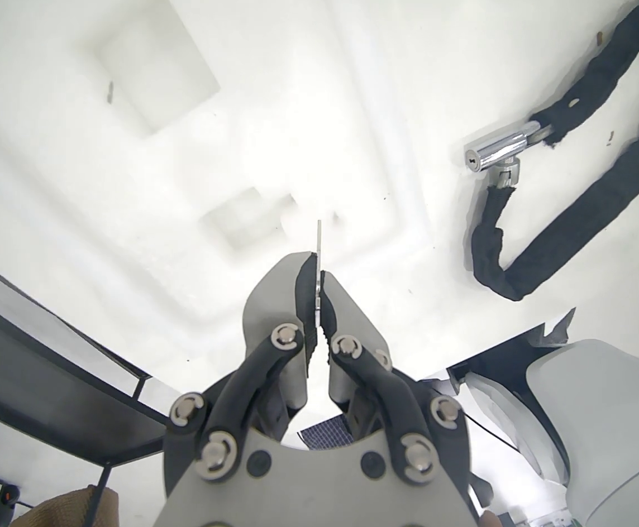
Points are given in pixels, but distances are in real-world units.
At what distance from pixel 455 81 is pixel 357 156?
0.298 feet

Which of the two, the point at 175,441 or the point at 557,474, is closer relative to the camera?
the point at 175,441

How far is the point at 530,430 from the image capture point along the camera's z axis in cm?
39.6

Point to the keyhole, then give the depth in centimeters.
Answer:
(472, 159), 19.3 centimeters

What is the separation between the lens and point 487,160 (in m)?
0.185

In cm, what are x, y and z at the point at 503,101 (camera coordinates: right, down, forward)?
(12.7, -11.1, 18.0)

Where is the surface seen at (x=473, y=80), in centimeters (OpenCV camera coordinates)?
(10.0, -11.9, 17.1)

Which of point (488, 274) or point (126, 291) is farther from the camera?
point (488, 274)

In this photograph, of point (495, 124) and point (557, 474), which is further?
point (557, 474)

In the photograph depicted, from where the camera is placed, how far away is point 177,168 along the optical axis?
139 millimetres

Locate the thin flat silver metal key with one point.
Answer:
(319,239)

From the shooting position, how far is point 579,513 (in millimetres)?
301

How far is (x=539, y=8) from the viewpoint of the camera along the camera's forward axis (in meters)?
0.152

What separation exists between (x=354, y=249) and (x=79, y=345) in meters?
1.326

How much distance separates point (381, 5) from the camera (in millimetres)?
145

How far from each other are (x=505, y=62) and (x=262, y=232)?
191 mm

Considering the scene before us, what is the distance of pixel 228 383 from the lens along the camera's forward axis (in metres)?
0.074

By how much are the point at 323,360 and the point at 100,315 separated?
215 millimetres

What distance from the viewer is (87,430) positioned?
0.650m

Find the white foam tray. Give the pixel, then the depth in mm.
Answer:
[155,83], 119 mm
